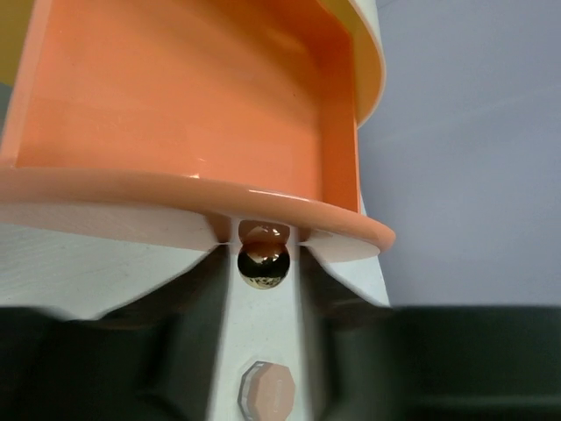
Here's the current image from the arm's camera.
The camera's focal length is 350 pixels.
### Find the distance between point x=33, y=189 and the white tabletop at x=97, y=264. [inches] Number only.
8.9

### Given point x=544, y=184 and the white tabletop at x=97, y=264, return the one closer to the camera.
white tabletop at x=97, y=264

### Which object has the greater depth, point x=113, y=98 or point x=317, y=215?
point x=113, y=98

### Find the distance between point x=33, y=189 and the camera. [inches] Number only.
3.5

